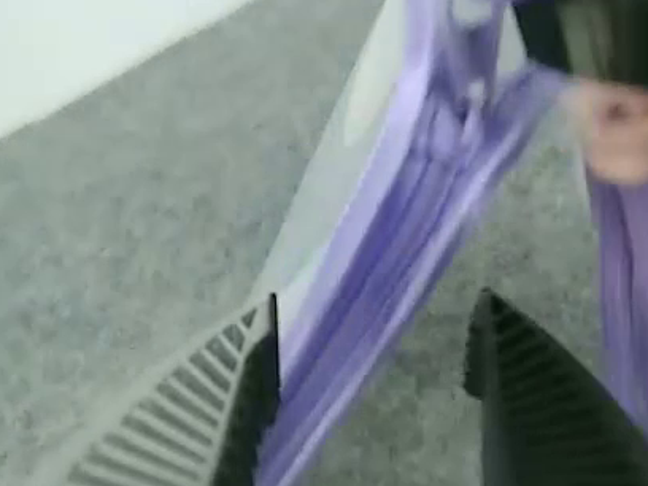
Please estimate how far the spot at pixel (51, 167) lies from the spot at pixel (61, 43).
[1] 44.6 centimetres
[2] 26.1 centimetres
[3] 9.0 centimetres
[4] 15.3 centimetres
4
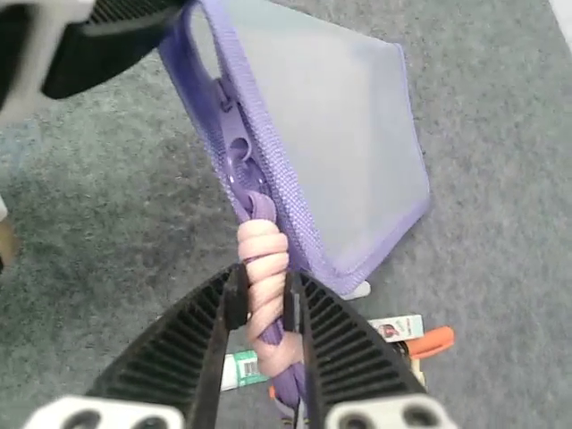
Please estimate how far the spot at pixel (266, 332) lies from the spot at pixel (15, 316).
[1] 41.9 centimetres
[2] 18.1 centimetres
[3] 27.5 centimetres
2
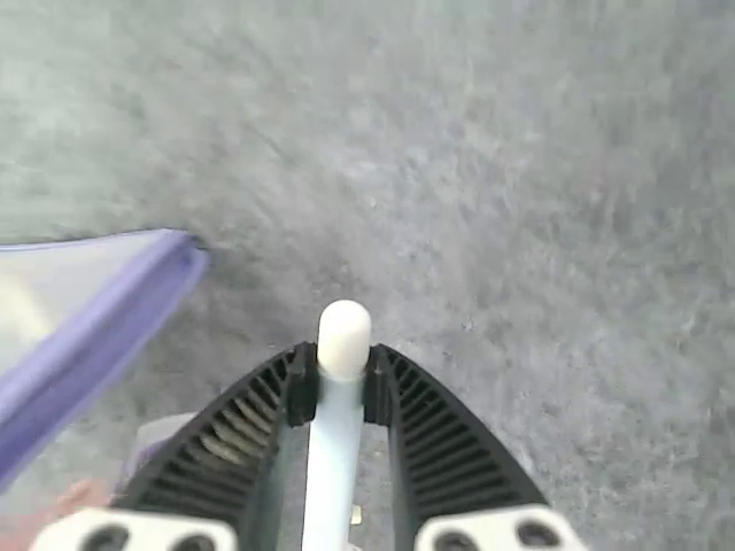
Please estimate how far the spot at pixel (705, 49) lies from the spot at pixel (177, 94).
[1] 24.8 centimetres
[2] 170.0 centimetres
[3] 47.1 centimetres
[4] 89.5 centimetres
1
